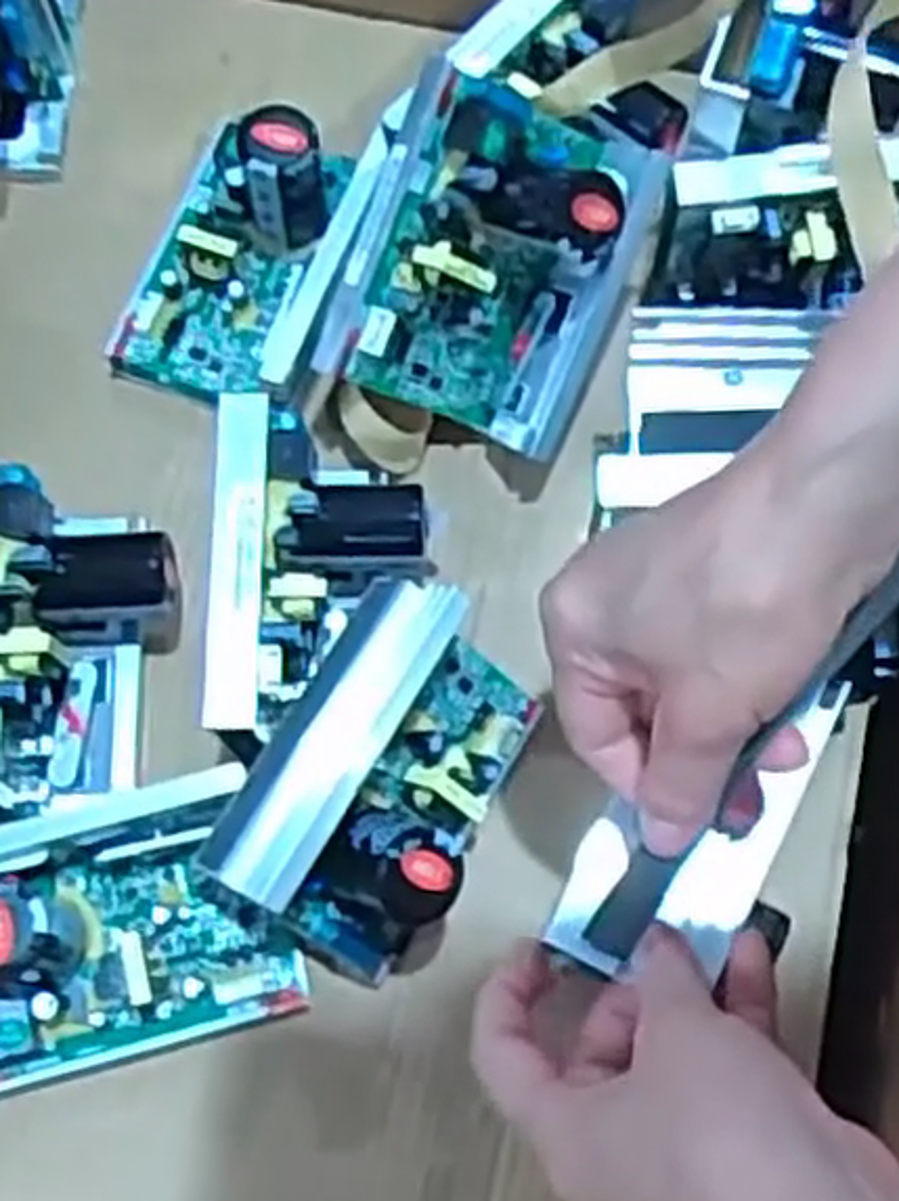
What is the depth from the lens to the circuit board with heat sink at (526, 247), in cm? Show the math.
Edge pixels: (565, 120), (438, 423)
Physical size parallel to the image plane ≈ 11.4 cm
Size in the image = √((565 − 438)² + (423 − 120)²) = 329 px
Focal length ≈ 1440 px
Distance from the camera = focal length × physical size ÷ size in the image = 1440 × 11.4 ÷ 329 = 49.9 cm
